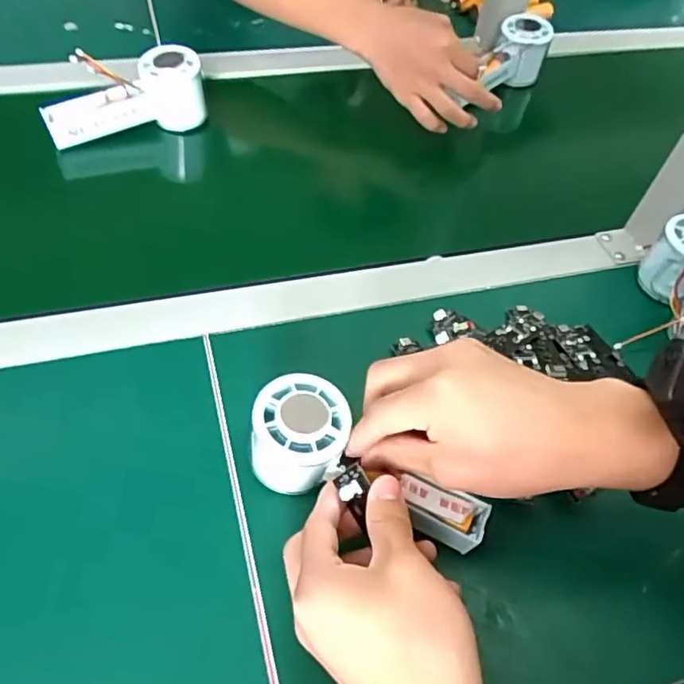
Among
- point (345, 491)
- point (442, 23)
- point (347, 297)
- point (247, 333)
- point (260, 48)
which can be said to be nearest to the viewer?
point (345, 491)

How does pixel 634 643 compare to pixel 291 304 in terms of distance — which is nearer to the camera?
pixel 634 643

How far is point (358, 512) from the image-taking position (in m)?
0.344

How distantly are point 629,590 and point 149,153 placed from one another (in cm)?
55.5

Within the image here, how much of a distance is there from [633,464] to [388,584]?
0.135 metres

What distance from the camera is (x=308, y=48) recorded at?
0.691 metres

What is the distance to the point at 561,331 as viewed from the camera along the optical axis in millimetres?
470

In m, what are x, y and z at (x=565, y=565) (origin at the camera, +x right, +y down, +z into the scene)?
(0.140, 0.140, 0.378)

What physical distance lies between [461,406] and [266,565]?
15.6 cm

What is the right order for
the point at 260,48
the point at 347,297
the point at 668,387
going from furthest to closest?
1. the point at 260,48
2. the point at 347,297
3. the point at 668,387

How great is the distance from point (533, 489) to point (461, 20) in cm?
67.9

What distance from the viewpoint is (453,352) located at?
315mm

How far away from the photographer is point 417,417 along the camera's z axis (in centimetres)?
31.3

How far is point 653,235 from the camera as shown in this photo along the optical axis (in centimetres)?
54.3

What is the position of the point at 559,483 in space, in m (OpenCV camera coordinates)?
(0.111, 0.073, 0.308)

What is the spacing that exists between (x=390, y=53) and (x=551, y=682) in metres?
0.523

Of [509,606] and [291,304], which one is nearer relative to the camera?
[509,606]

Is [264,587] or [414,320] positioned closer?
[264,587]

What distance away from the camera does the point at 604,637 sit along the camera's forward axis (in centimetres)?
35.8

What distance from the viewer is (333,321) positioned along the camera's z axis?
0.468m

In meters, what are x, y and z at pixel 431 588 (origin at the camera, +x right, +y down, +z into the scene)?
(0.041, 0.114, 0.278)

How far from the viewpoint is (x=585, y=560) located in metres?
0.381

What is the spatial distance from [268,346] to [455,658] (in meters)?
0.256
